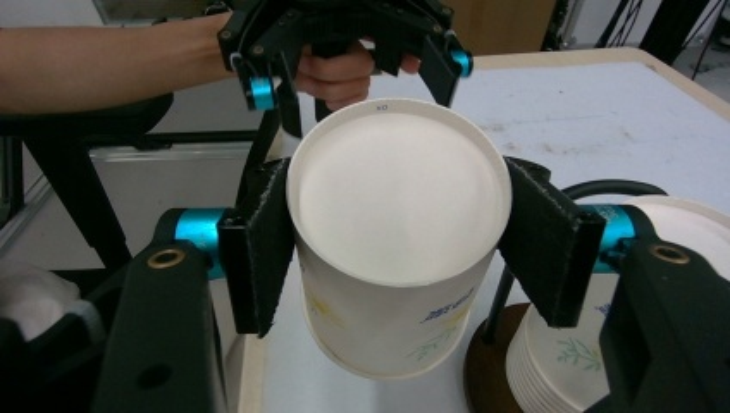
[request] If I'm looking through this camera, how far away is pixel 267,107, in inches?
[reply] 7in from the camera.
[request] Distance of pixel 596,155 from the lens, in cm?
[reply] Depth: 38cm.
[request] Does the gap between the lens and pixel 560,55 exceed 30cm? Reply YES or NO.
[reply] YES
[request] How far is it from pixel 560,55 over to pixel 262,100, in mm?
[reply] They're about 536mm apart.
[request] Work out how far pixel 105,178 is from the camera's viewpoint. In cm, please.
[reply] Estimated at 131cm.
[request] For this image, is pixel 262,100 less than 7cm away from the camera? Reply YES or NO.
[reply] NO
